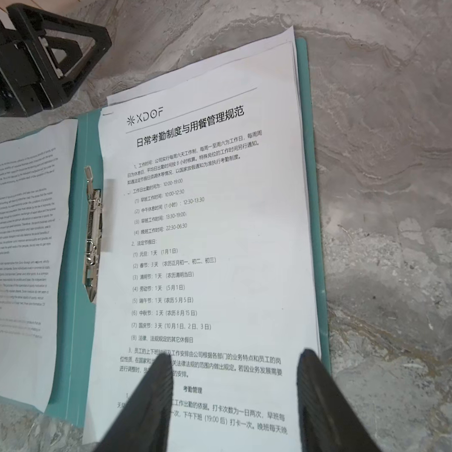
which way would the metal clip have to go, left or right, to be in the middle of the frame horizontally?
right
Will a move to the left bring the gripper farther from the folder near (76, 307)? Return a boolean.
false
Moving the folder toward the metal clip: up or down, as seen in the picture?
up
